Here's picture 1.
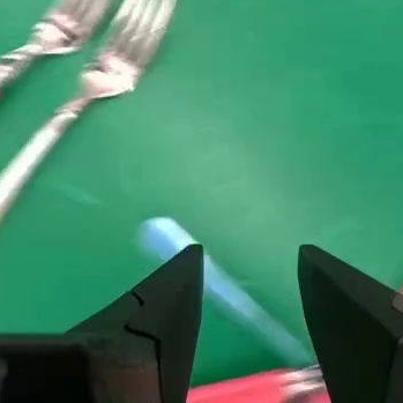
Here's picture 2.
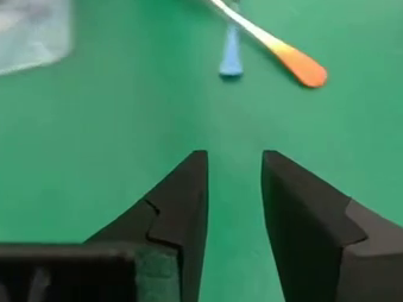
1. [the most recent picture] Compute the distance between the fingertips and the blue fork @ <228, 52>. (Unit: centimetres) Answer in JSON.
{"value_cm": 22.3}
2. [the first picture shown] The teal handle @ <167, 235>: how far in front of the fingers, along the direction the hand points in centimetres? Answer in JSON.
{"value_cm": 7.0}
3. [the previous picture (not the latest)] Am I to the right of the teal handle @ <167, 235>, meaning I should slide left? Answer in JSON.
{"value": true}
